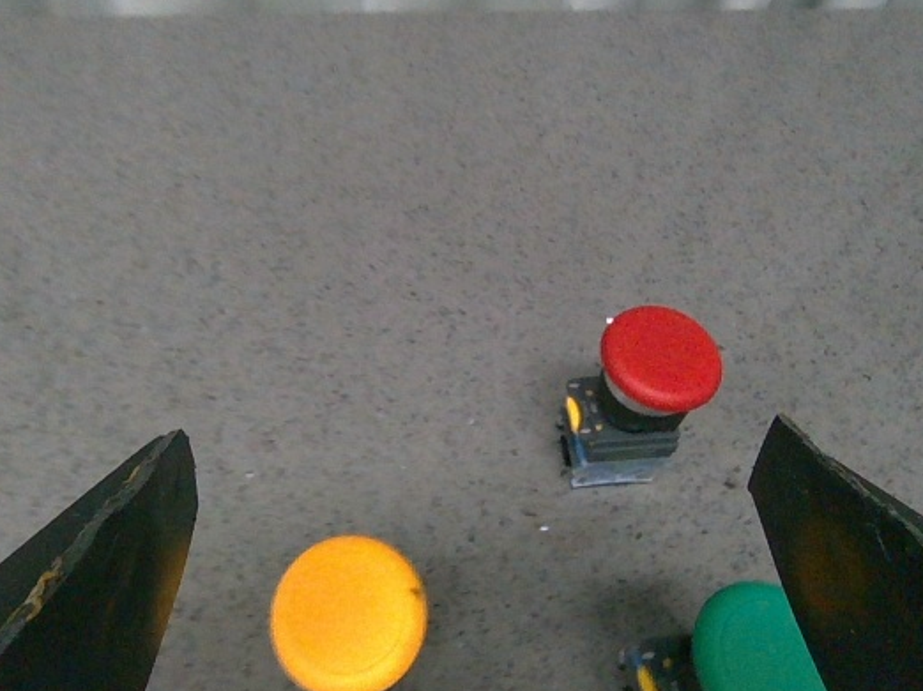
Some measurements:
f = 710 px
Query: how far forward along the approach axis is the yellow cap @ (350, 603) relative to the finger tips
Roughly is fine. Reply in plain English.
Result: The yellow cap @ (350, 603) lies ahead of the gripper tips, along the gripper axis, by 0.03 m.
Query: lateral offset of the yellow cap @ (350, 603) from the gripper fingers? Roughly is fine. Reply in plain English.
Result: The left/right displacement of the yellow cap @ (350, 603) relative to the tool tip is 0.02 m left.
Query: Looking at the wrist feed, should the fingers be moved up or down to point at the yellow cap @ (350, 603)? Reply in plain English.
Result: In the camera picture, the jaws need to travel toward the yellow cap @ (350, 603) by going down.
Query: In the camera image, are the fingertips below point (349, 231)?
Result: Yes.
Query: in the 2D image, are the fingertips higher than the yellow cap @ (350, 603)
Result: Yes.
